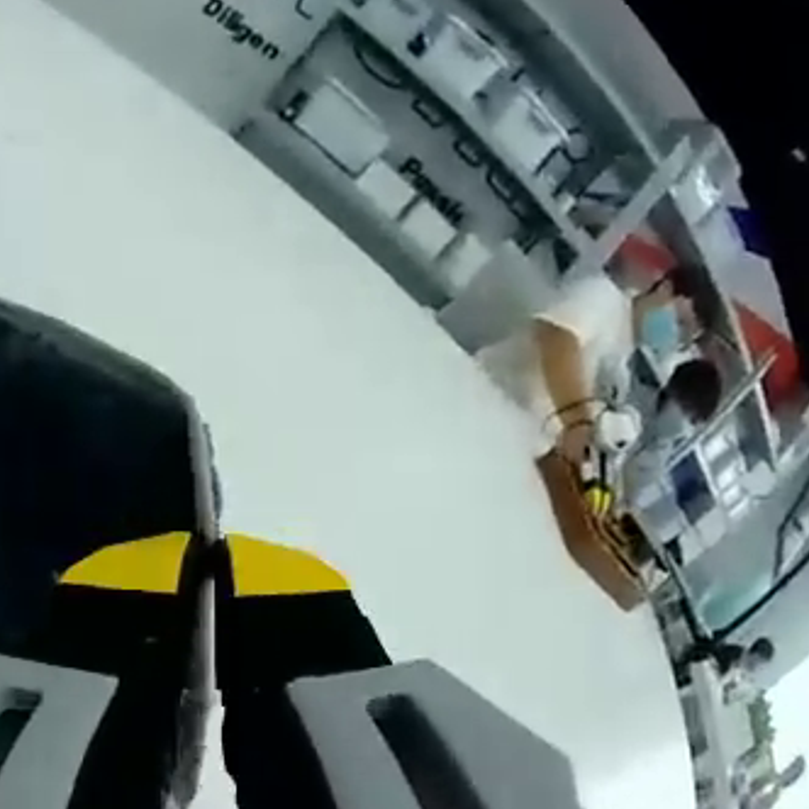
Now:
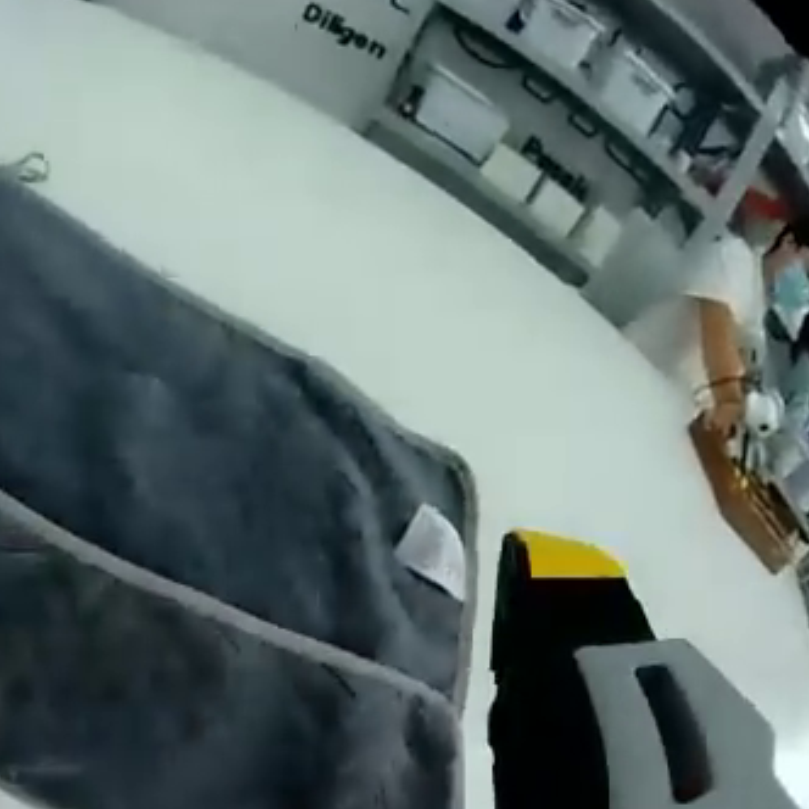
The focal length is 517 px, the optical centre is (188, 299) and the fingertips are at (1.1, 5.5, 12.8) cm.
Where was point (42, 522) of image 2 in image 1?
out of view
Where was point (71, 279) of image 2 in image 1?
out of view
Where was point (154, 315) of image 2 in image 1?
out of view
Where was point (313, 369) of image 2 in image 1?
[65, 349]
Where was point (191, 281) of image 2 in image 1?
out of view
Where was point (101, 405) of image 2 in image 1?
out of view
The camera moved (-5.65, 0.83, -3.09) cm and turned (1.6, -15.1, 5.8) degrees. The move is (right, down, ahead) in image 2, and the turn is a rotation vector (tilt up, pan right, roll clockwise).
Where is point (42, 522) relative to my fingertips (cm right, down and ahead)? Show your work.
In image 1: out of view, so can't triangulate
Depth by eye ≈ 16.1 cm
Right of the camera ≈ -5.0 cm
Down from the camera ≈ 7.7 cm
From the fingertips = (right, down, depth) - fingertips = (-5.0, 7.7, 16.1) - (1.1, 5.5, 12.8) = (-6.1, 2.2, 3.3) cm
If I closed now, would that point be between the fingertips? no
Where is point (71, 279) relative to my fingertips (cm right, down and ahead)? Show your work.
In image 1: out of view, so can't triangulate
Depth by eye ≈ 27.0 cm
Right of the camera = (x - centre x) × depth / focal length = (71 - 188) × 27.0 / 517 = -6.1 cm
Down from the camera = (y - centre y) × depth / focal length = (279 - 299) × 27.0 / 517 = -1.0 cm
From the fingertips = (right, down, depth) - fingertips = (-6.1, -1.0, 27.0) - (1.1, 5.5, 12.8) = (-7.2, -6.5, 14.2) cm
If I closed now, would that point be between the fingertips? no
